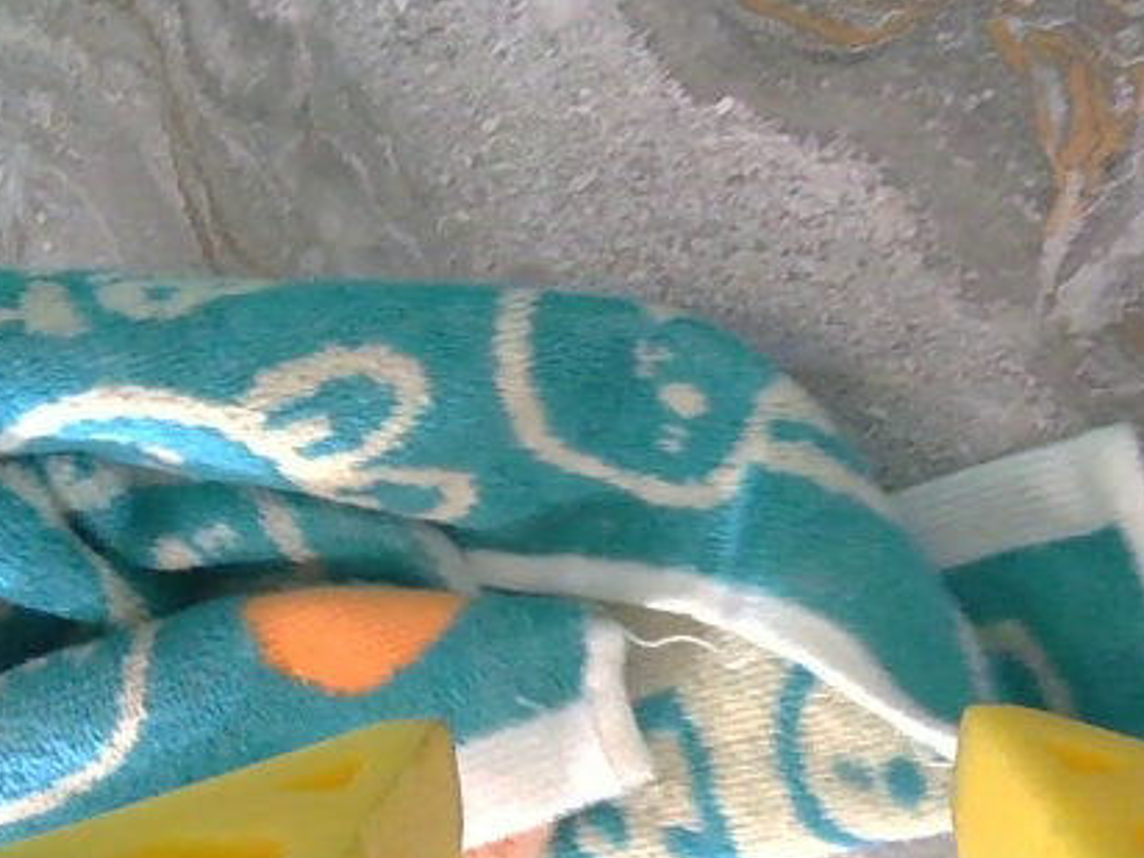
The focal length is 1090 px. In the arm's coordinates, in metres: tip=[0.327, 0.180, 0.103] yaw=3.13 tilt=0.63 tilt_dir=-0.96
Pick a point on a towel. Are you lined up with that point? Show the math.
Towel: pixel (145, 534)
Where the gripper would land if lowered straight down: (860, 644)
Offset right in the picture ≈ -0.100 m
Offset up in the picture ≈ 0.015 m
Picture right, in the arm's axes = (cos(yaw), sin(yaw)) = (cos(3.13), sin(3.13)) = (-1.000, 0.012)
Picture up, in the arm's axes = (-sin(yaw), cos(yaw)) = (-0.012, -1.000)
Move = offset right × picture right + offset up × picture up = -0.100 × (-1.000, 0.012) + 0.015 × (-0.012, -1.000) = (0.100, -0.016) m
Target = tip + move = (0.327, 0.180) + (0.100, -0.016) = (0.427, 0.164) m
Length of the move = √(0.100² + (-0.016)²) = 0.101 m
Lined up (within 0.02 m)? 0.101 ≥ 0.02, so no
